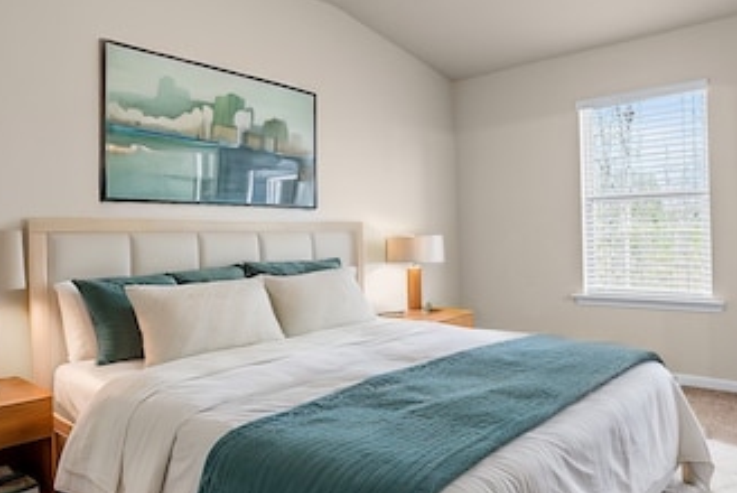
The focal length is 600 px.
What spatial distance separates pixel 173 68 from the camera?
338cm

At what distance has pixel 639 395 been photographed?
221 cm

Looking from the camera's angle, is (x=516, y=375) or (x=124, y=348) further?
(x=124, y=348)

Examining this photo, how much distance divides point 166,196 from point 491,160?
2.88m

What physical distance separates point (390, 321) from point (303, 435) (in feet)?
6.45

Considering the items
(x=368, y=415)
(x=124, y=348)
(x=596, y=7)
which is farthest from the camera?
(x=596, y=7)

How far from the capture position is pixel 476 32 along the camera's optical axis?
445 cm

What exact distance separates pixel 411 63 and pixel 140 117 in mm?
2476

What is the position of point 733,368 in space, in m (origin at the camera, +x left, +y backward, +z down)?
(-2.50, -3.97, 0.83)

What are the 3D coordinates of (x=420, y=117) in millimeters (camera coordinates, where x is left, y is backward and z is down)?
(-450, -5035, -1102)

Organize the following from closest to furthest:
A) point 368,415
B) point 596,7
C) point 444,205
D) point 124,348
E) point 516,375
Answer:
point 368,415
point 516,375
point 124,348
point 596,7
point 444,205

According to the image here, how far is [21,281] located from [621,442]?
7.78ft

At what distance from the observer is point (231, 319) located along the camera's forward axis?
288cm

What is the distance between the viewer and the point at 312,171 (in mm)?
4111

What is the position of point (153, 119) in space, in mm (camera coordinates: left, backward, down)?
(1166, -3309, -697)

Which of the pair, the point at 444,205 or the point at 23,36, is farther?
the point at 444,205

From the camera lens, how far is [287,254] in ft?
12.7

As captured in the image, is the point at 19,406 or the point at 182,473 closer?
the point at 182,473

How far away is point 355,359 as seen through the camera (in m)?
2.61

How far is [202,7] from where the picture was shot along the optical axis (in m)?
3.52

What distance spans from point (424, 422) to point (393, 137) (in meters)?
3.31

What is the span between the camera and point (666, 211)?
168 inches

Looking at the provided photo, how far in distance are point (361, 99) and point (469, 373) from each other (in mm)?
2721
